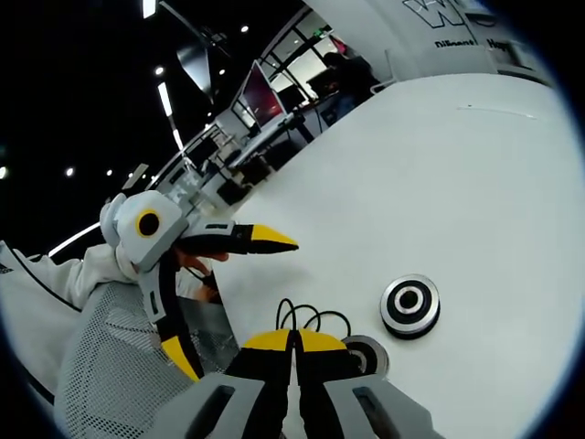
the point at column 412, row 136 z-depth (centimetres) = 26.3
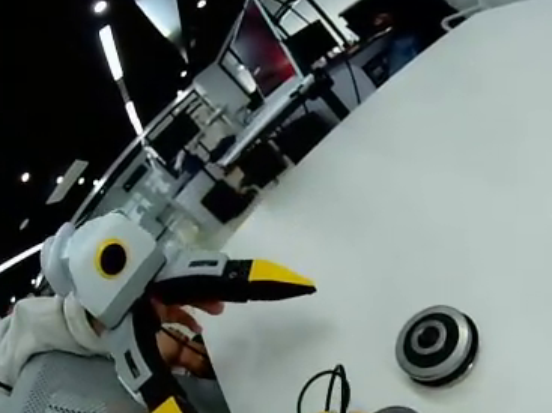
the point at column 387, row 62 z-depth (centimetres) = 183.6
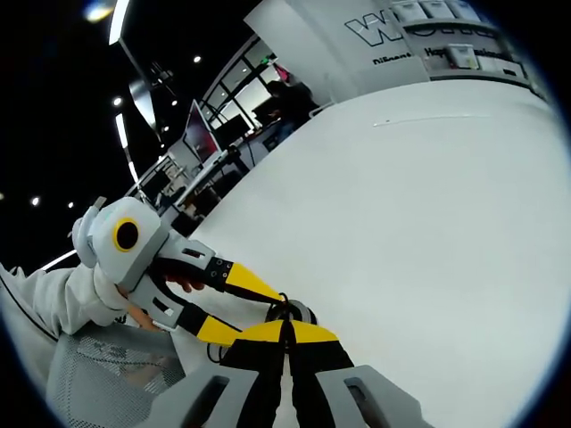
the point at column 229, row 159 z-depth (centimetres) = 67.0
